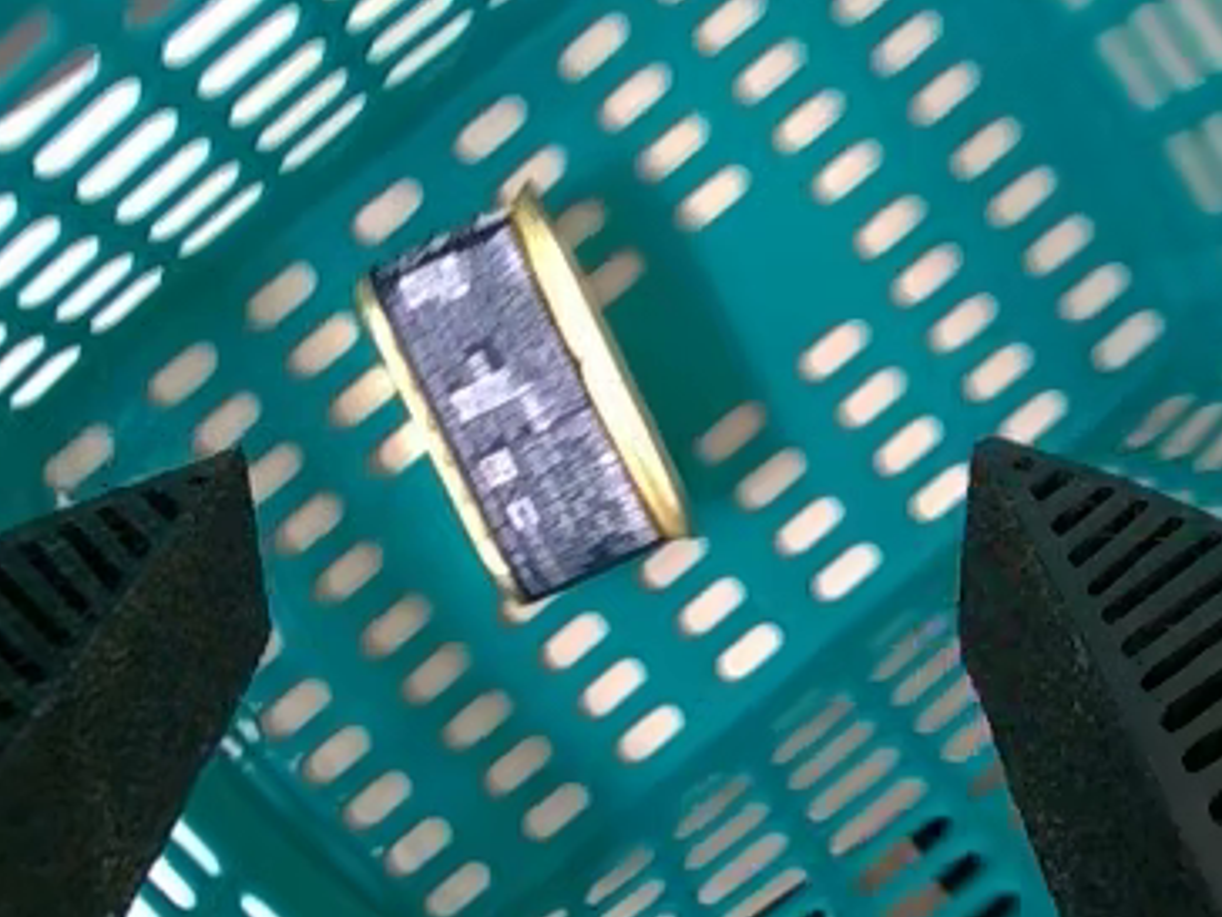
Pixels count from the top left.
the can at pixel (522, 394) measured width (centimetres):
5
the can at pixel (522, 394) camera range (centimetres):
32
physical length of the can at pixel (522, 394) (centimetres):
9
